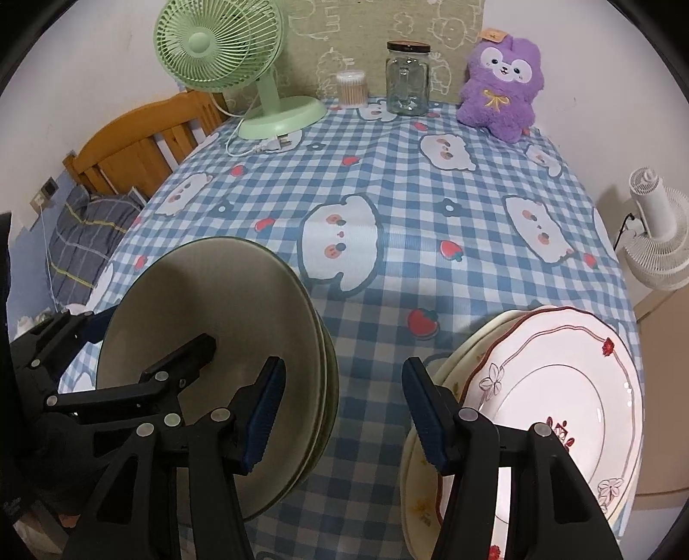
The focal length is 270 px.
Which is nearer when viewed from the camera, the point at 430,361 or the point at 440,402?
the point at 440,402

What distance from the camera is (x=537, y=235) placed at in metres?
0.229

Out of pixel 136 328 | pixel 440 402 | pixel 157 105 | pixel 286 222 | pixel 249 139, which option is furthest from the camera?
pixel 157 105

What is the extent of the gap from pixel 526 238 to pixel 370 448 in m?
0.251

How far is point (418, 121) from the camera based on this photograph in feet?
1.180

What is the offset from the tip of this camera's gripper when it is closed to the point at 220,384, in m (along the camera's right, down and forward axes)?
(-0.074, 0.016, 0.011)

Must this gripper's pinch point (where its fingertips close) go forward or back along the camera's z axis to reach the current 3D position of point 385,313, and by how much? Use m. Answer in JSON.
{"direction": "forward", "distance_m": 0.075}

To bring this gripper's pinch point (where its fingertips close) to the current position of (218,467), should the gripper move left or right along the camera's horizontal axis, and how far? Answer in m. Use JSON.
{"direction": "left", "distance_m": 0.033}

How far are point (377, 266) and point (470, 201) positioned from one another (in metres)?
0.142

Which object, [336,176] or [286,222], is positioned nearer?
[286,222]

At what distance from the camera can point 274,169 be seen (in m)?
0.321

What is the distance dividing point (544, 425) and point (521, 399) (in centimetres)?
8.2

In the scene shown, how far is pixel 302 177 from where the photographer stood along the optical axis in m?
0.303

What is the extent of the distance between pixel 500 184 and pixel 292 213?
260 millimetres

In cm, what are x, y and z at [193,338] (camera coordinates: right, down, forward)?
(-9.2, 2.6, 14.4)

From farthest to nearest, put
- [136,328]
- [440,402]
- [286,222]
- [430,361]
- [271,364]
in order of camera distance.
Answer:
1. [286,222]
2. [430,361]
3. [136,328]
4. [271,364]
5. [440,402]

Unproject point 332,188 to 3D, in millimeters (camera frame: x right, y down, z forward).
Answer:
(-11, -122, 285)

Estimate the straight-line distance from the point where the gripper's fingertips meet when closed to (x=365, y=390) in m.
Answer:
0.058

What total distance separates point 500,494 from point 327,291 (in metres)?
0.206

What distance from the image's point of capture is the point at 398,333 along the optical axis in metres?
0.196

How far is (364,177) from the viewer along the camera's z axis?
0.948 feet

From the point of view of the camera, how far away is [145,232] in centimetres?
29.3

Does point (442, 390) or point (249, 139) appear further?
point (249, 139)

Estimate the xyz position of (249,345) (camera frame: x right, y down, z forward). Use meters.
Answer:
(-0.052, 0.028, 0.141)

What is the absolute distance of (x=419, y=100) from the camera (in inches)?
13.67

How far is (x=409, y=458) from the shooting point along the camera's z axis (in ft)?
0.391

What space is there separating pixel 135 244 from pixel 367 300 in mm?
327
